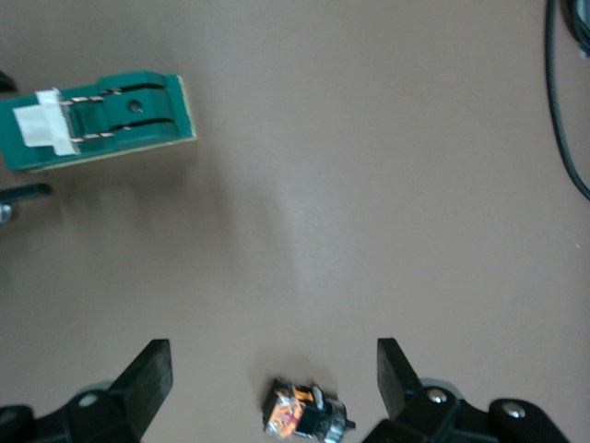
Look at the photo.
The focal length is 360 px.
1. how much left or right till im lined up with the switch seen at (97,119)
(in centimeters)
The left/right gap between the gripper fingers and the switch seen at (97,119) measures 11.9 cm left.
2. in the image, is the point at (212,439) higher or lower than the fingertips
The point at (212,439) is lower in the image.
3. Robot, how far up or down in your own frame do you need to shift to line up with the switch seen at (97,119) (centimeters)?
On the wrist cam picture, the switch seen at (97,119) is away from where the fingers aim, vertically, by 11.8 cm up.
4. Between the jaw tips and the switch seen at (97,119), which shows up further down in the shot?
The jaw tips are further down in the shot.
